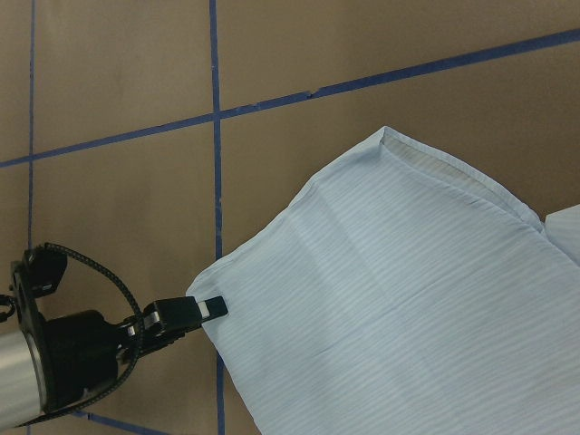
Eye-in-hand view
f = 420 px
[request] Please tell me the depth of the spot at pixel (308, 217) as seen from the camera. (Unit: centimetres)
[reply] Its depth is about 44.1 cm.
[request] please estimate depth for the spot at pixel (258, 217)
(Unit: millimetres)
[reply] About 473 mm from the camera.
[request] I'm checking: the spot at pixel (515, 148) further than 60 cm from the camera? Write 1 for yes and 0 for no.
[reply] 0
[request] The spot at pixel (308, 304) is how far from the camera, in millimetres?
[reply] About 438 mm from the camera.
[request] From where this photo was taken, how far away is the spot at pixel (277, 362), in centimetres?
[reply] Depth: 45.2 cm.
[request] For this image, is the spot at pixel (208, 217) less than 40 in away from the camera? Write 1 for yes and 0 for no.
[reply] 1
